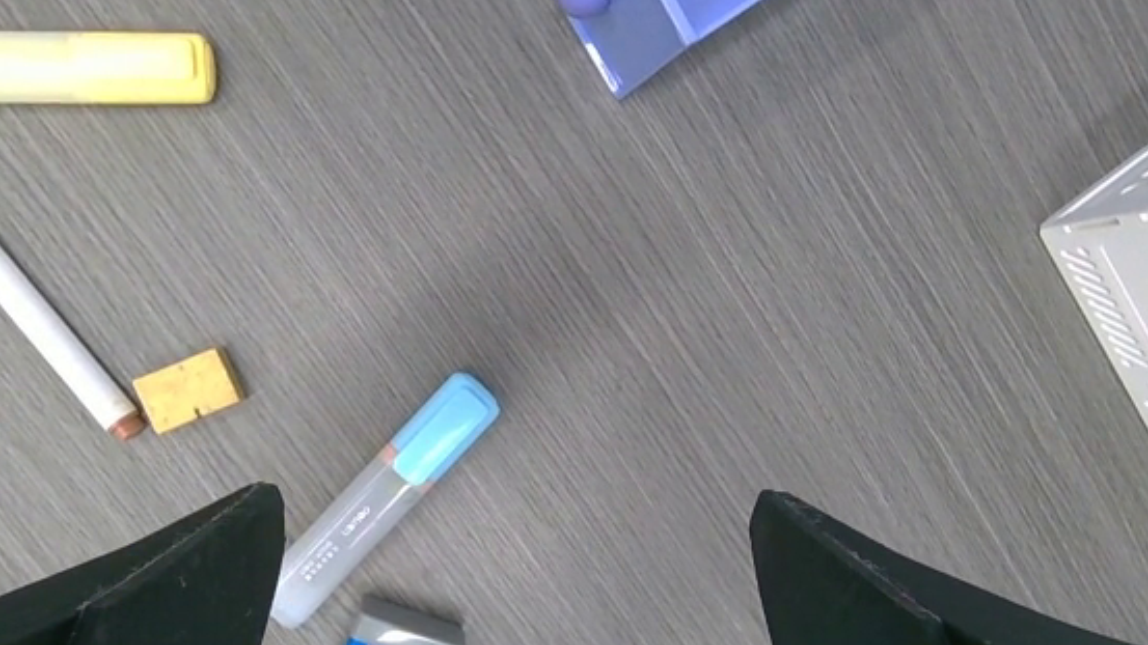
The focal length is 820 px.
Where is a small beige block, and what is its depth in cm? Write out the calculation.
Pixel: (196, 386)
Edge pixels: (145, 408), (231, 372)
Size in the image = √((231 − 145)² + (408 − 372)²) = 93 px
Real size ≈ 3.3 cm
Distance = focal length × real size / size in the image = 820 × 3.3 / 93 = 29.1 cm
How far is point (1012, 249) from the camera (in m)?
0.35
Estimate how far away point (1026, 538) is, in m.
0.36
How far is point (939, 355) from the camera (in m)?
0.35
